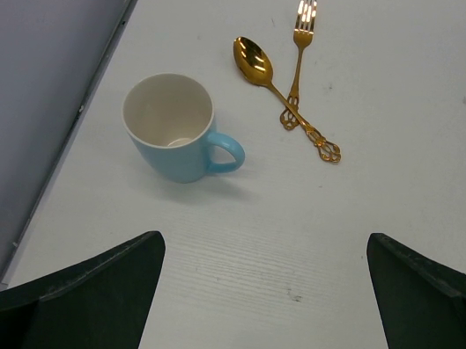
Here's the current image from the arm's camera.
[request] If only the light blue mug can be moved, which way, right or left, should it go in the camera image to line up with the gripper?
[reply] Right.
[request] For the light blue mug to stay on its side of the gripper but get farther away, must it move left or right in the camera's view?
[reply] Left.
